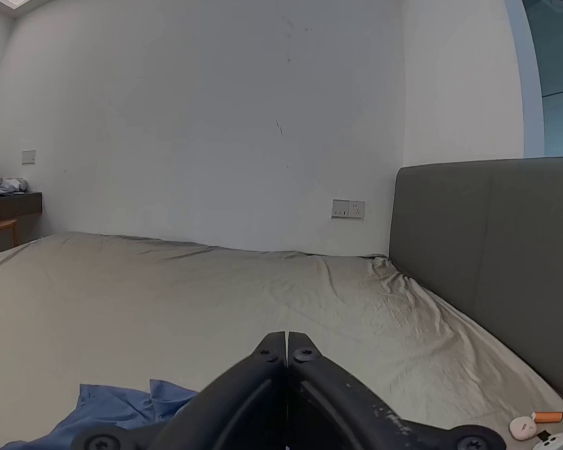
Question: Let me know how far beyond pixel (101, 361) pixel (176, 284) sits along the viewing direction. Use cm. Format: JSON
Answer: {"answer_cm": 44.4}

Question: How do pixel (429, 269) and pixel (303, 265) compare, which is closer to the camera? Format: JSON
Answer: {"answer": "pixel (429, 269)"}

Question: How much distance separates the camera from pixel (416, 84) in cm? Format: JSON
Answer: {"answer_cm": 112.5}

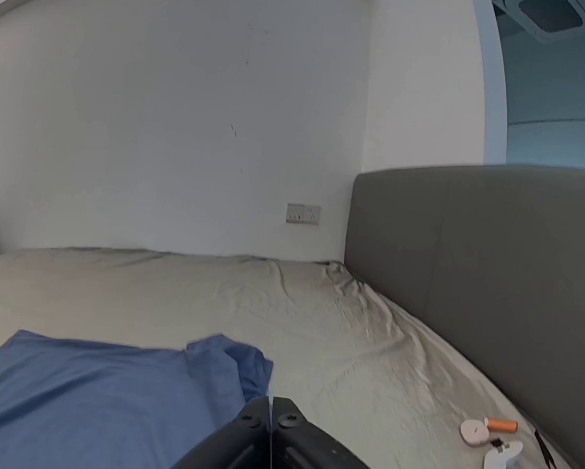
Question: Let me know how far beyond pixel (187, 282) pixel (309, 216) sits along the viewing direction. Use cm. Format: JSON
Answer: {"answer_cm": 50.3}

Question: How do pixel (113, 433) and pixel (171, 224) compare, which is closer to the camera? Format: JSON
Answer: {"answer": "pixel (113, 433)"}

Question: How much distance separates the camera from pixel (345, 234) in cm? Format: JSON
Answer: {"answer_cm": 147.0}

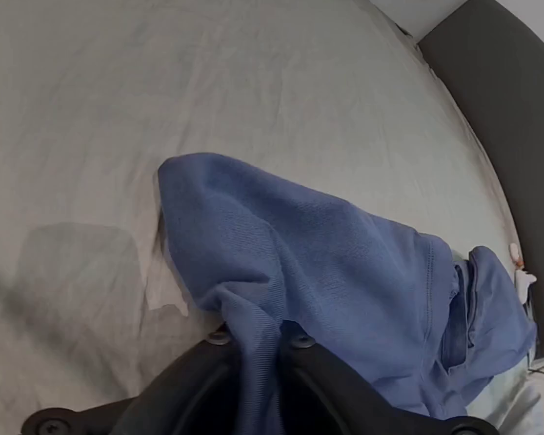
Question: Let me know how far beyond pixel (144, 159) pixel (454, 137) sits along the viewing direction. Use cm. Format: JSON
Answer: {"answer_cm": 46.4}

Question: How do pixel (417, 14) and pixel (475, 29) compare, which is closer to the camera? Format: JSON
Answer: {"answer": "pixel (475, 29)"}

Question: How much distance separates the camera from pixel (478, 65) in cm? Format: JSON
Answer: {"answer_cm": 82.0}

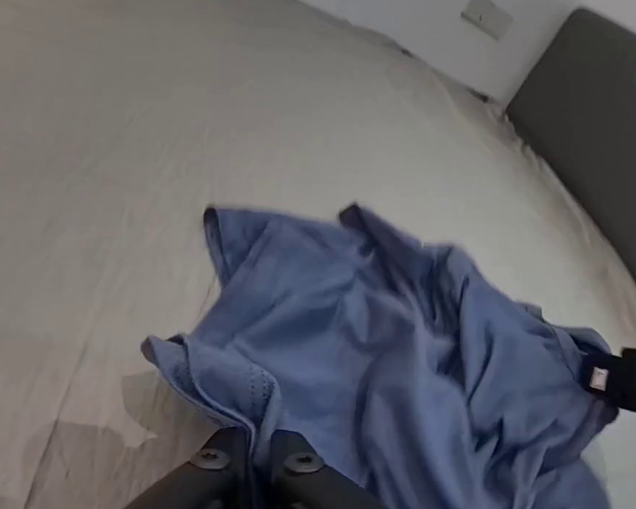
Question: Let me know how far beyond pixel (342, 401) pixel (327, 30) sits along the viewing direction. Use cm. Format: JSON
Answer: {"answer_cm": 69.7}

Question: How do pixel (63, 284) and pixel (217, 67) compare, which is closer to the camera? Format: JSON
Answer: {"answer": "pixel (63, 284)"}

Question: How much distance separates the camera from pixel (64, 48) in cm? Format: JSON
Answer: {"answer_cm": 38.2}

